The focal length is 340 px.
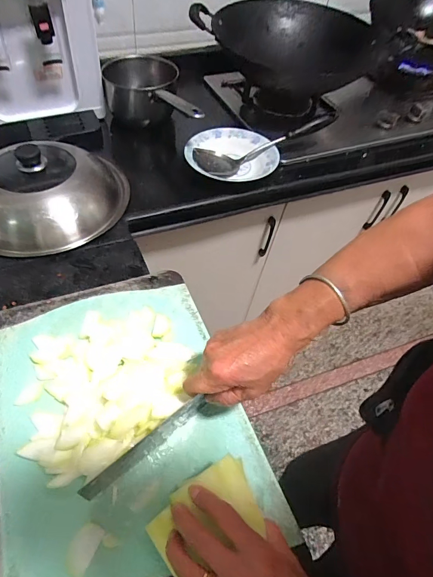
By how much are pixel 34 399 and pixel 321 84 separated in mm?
815

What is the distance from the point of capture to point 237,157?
0.783 meters

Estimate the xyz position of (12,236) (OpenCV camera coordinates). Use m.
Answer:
(-0.353, -0.087, 0.564)

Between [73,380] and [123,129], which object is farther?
[123,129]

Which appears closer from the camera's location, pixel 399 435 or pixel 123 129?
pixel 399 435

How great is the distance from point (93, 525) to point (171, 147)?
2.620 ft

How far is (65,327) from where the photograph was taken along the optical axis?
1.533ft

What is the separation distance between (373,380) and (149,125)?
1.178 meters

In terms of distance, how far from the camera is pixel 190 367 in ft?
1.404

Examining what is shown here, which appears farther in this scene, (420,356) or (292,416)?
(292,416)

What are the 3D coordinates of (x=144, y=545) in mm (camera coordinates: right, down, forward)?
(-75, 267, 325)

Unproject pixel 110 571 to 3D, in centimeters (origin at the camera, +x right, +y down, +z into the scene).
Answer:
(-10.6, 28.4, 30.8)

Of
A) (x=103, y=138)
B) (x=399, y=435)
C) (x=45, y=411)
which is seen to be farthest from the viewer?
(x=103, y=138)

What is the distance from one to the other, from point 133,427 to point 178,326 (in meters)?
0.169

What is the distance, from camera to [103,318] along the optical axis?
48.3cm

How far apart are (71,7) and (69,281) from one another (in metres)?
0.561

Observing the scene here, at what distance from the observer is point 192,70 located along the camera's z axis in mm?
1002

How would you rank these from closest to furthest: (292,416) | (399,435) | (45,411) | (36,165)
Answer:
(399,435) → (45,411) → (36,165) → (292,416)

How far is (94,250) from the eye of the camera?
1.888 ft

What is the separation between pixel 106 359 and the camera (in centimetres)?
43.4

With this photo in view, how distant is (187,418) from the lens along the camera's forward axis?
416mm

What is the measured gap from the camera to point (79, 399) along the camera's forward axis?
0.399 m

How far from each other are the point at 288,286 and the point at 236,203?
0.431 metres
